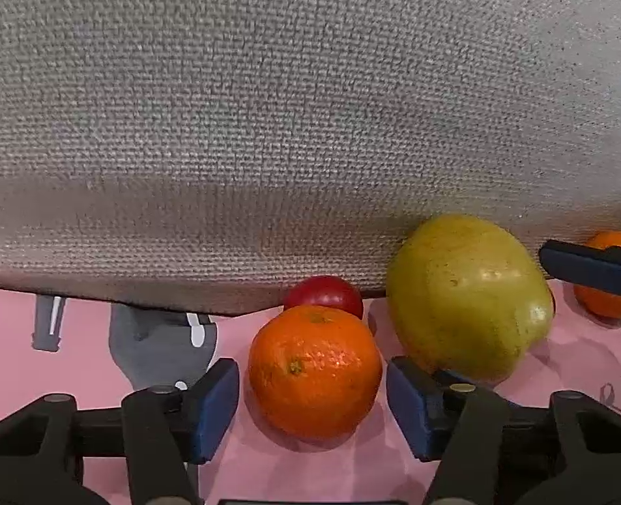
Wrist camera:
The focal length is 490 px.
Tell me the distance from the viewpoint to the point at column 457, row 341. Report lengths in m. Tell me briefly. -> I'd say 0.167 m.
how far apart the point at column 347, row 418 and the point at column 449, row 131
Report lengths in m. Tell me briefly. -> That's roughly 0.107 m.
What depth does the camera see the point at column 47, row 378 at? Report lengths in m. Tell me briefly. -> Estimated at 0.150 m.
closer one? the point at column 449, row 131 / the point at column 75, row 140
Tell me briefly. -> That's the point at column 75, row 140.
